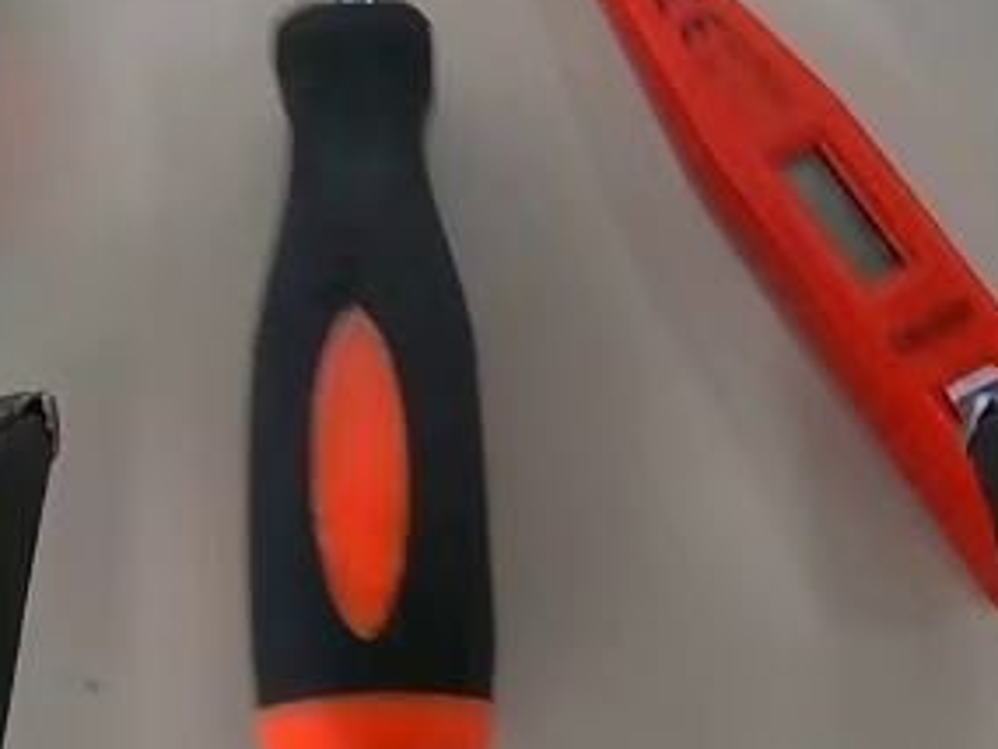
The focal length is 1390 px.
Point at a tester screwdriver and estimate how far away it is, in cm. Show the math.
Position in the image: (775, 173)
Edge pixels: (715, 215), (852, 117)
Span in pixels = √((852 − 715)² + (215 − 117)²) = 168 px
Real span ≈ 1.8 cm
Distance = focal length × real span / span in pixels = 1390 × 1.8 / 168 = 14.9 cm
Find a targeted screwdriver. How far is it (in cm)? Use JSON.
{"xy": [365, 477], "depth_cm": 12.7}
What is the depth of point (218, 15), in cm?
16.9
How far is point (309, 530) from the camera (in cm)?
12.7
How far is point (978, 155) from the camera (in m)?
0.158
